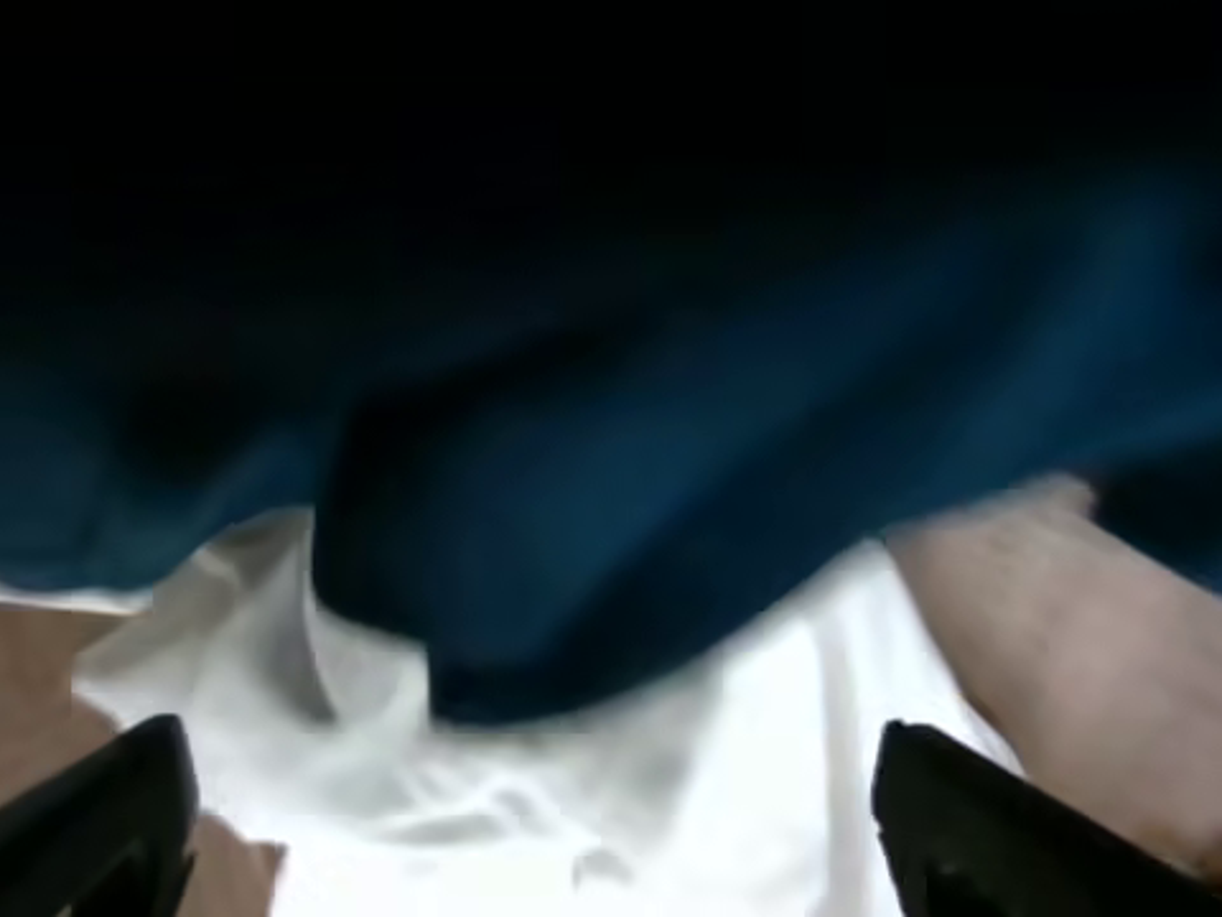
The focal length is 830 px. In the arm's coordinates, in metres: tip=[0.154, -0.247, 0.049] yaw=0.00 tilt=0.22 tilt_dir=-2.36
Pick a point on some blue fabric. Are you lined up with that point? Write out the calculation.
Blue fabric: pixel (586, 482)
Going straight down, the gripper lands at: (558, 717)
Offset right in the image ≈ 0.002 m
Offset up in the image ≈ 0.030 m
Image right, in the arm's axes = (cos(yaw), sin(yaw)) = (cos(0.00), sin(0.00)) = (1.000, 0.000)
Image up, in the arm's axes = (-sin(yaw), cos(yaw)) = (0.000, 1.000)
Move = offset right × image right + offset up × image up = 0.002 × (1.000, 0.000) + 0.030 × (0.000, 1.000) = (0.002, 0.030) m
Goal = tip + move = (0.154, -0.247) + (0.002, 0.030) = (0.156, -0.217) m
Length of the move = √(0.002² + 0.030²) = 0.030 m
Lined up (within 0.02 m)? 0.030 ≥ 0.02, so no
